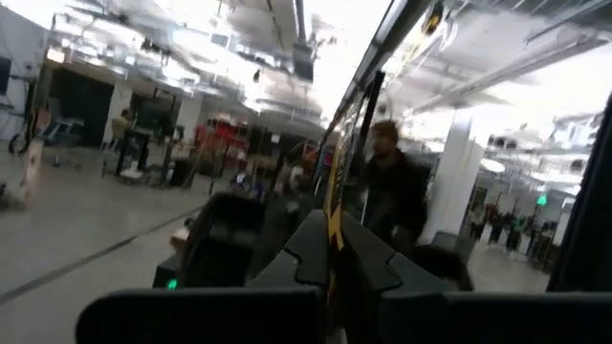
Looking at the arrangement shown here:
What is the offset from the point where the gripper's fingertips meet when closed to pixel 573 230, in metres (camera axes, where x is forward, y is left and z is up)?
(0.324, -0.365, -0.060)

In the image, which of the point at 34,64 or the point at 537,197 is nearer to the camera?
the point at 34,64

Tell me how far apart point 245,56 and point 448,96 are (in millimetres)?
3176

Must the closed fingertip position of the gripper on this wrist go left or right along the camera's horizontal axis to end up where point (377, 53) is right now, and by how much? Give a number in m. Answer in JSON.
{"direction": "right", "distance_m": 0.599}

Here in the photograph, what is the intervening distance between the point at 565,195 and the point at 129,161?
6850mm

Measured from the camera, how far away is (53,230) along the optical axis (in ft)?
9.629

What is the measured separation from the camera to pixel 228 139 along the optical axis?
17.005 feet

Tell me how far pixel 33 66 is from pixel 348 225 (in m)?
5.450

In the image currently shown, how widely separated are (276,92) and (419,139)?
2.430 m

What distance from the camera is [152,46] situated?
4920mm

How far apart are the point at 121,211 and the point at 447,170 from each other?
174.29 inches

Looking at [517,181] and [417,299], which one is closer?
[417,299]

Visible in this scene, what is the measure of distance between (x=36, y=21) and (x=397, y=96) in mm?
5235

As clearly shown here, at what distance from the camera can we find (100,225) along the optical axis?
3.301 m

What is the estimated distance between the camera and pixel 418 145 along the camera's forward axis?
487.5 cm

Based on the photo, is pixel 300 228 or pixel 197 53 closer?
pixel 300 228

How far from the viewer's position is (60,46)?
4.613 metres

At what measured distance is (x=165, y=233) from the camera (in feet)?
11.615

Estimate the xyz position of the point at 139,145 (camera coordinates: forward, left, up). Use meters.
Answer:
(5.103, 2.798, 0.483)

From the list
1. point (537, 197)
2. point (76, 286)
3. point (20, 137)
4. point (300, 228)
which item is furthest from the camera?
point (537, 197)

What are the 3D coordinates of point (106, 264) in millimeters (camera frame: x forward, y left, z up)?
(2617, 1718, -763)

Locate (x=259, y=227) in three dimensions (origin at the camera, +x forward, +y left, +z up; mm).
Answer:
(242, 38, -41)

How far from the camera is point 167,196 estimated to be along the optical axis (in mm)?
4863

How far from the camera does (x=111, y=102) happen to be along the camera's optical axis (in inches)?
193.69

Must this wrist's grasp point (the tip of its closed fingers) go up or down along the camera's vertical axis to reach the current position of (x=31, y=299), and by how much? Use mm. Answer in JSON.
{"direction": "down", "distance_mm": 788}

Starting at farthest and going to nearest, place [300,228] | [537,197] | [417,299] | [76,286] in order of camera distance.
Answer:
1. [537,197]
2. [76,286]
3. [300,228]
4. [417,299]

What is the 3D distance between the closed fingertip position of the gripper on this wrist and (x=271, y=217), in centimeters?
14.5
